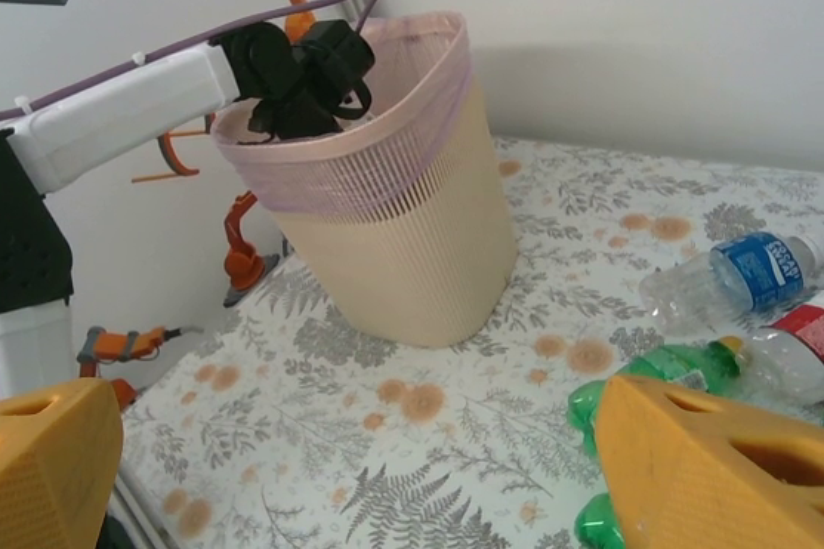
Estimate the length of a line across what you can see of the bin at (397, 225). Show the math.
True size ≈ 24.2 cm
Edge pixels: (297, 252), (490, 137)
Size in pixels = √((490 - 297)² + (252 - 137)²) = 225 px
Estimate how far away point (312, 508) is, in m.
0.560
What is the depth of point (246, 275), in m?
0.970
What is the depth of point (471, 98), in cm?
57.6
